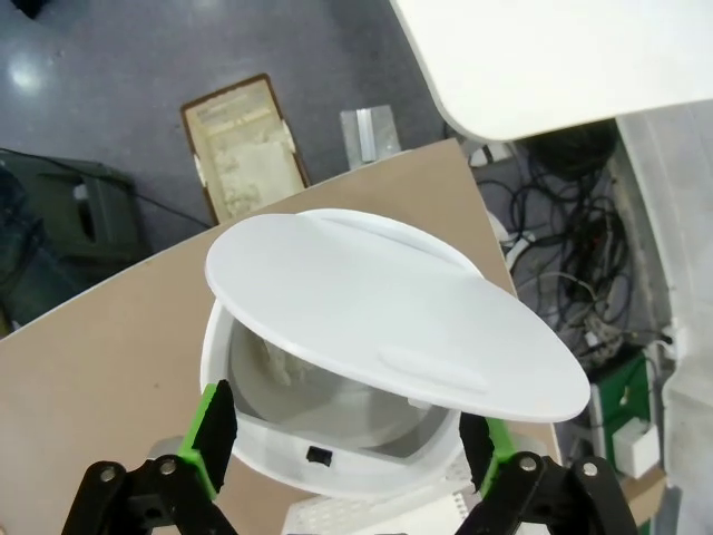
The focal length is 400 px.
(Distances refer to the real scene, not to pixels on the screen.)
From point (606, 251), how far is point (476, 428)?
1.394m

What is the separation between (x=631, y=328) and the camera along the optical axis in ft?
4.111

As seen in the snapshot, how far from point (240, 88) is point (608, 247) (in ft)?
4.172

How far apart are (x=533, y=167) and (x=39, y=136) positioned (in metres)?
1.724

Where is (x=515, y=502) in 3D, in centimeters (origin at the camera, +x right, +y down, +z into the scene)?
(3.4, 4.9, 7.4)

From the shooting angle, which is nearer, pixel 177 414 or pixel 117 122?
pixel 177 414

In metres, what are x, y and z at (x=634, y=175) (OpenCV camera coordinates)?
(0.966, -0.353, 1.153)

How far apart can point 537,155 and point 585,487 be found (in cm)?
129.9

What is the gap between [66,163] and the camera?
0.778 metres

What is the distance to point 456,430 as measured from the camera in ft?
0.601

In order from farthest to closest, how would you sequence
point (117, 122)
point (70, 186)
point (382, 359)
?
point (117, 122), point (70, 186), point (382, 359)

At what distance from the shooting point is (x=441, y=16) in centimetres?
30.8

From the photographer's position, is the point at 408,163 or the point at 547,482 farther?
the point at 408,163

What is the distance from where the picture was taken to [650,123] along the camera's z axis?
100.7 cm

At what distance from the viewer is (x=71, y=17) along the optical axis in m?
1.050

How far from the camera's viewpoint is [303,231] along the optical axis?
0.141 metres

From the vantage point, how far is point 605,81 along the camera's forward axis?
0.324 meters

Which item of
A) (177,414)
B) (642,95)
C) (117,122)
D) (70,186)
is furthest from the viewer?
(117,122)

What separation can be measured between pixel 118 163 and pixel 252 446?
1263 millimetres

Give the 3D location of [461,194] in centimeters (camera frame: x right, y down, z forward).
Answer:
(8.2, -6.5, 31.0)

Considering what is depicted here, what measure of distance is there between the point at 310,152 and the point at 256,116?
0.218 meters

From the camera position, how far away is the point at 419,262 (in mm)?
153

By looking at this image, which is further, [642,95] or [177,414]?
[642,95]
